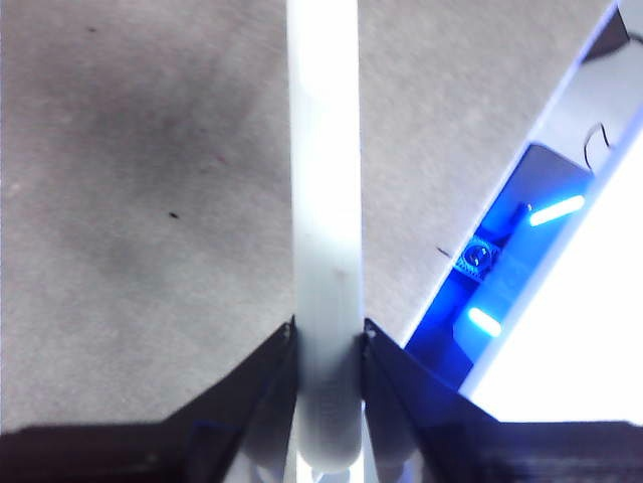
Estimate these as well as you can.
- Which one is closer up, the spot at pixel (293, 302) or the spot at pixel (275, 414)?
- Pretty sure it's the spot at pixel (275, 414).
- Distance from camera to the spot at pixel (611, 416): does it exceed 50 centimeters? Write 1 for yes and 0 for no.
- 0
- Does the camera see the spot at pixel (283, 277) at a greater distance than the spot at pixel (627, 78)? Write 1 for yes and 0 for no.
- 0
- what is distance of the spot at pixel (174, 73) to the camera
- It's 27.0 centimeters away.
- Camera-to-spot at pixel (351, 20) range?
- Somewhere near 11.2 centimeters.
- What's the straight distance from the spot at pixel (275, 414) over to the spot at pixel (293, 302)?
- That's roughly 16.6 centimeters.
